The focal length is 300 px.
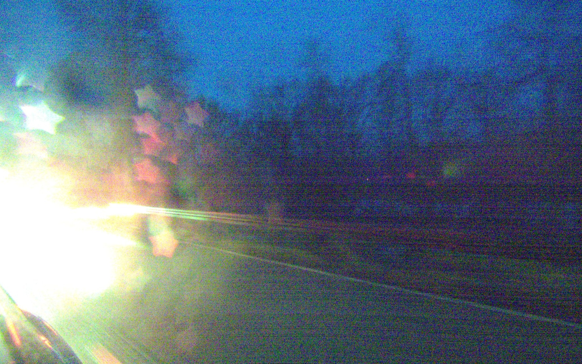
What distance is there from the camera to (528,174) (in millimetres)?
20902

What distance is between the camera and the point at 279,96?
196 centimetres

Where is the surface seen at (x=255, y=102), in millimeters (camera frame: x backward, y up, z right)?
(-2433, 614, -245)

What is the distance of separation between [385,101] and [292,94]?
97 cm

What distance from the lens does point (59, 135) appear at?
34.7 metres

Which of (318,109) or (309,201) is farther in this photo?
(309,201)

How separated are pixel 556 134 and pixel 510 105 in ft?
30.8

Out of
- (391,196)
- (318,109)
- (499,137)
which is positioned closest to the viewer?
(318,109)

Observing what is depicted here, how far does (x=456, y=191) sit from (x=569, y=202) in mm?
7696

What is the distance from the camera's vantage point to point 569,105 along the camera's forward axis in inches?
1086

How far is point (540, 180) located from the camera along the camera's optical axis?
2167cm

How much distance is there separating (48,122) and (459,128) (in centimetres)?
4376

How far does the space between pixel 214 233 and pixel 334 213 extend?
18094mm

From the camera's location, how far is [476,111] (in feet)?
104

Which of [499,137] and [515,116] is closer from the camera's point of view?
[499,137]

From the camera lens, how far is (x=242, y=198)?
4288cm

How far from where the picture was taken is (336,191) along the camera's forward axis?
117 feet

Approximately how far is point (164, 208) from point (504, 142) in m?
23.2

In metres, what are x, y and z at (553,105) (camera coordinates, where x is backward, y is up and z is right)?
(-28.53, 6.92, 25.16)

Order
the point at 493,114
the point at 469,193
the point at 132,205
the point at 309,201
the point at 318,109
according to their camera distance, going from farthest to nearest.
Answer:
the point at 309,201 → the point at 493,114 → the point at 469,193 → the point at 132,205 → the point at 318,109

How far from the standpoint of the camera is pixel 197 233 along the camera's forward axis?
15900 millimetres

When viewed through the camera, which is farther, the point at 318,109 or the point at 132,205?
the point at 132,205

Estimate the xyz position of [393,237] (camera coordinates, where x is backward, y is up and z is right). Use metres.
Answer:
(-50.90, -9.26, 18.02)
